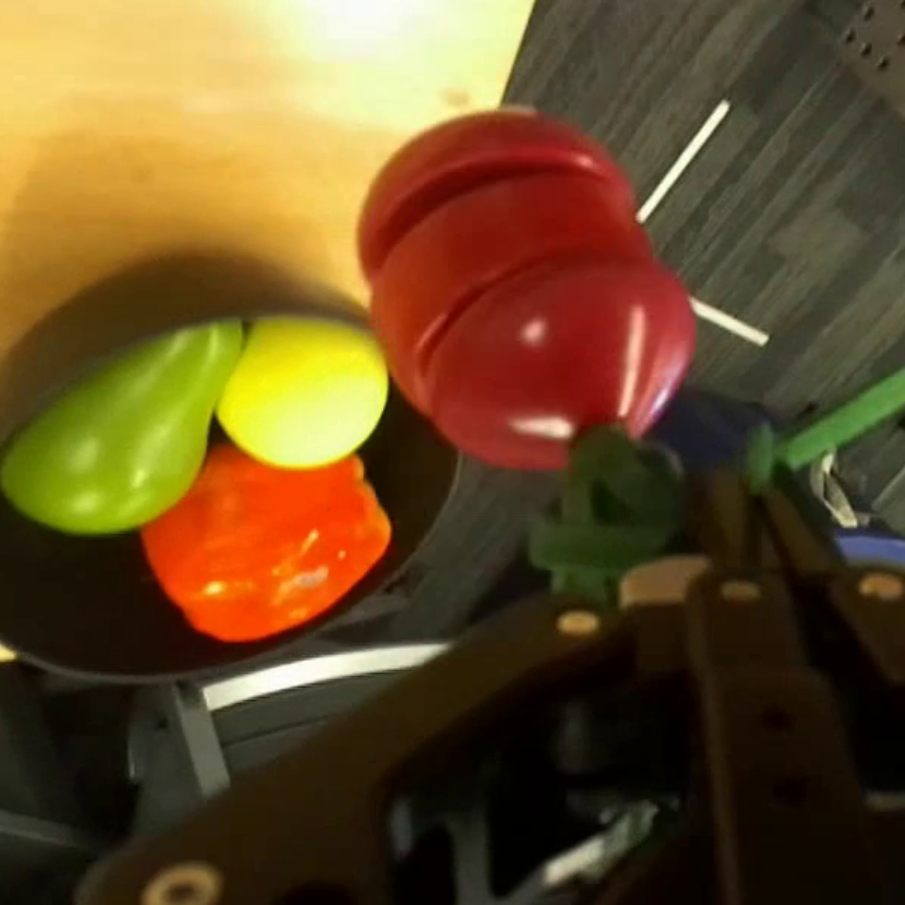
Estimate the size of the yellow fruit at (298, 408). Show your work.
Actual size ≈ 5.3 cm
Opposite edges: (276, 465), (333, 322)
Apparent size = sqrt((333 - 276)^2 + (465 - 322)^2) = 154 px
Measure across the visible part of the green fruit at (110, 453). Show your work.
Actual size ≈ 7.6 cm
Opposite edges: (23, 512), (229, 375)
Apparent size = sqrt((229 - 23)^2 + (512 - 375)^2) = 247 px
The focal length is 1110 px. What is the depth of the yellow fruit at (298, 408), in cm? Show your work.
Depth = focal length * actual size / apparent size = 1110 * 5.3 / 154 = 38.2 cm
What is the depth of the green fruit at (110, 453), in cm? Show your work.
Depth = focal length * actual size / apparent size = 1110 * 7.6 / 247 = 34.2 cm
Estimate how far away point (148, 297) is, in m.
0.325
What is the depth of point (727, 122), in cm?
164.3
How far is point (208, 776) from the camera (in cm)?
128.5
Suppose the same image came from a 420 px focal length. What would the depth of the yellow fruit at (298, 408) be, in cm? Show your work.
Depth = focal length * actual size / apparent size = 420 * 5.3 / 154 = 14.5 cm
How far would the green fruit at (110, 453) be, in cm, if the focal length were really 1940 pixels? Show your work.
Depth = focal length * actual size / apparent size = 1940 * 7.6 / 247 = 59.7 cm
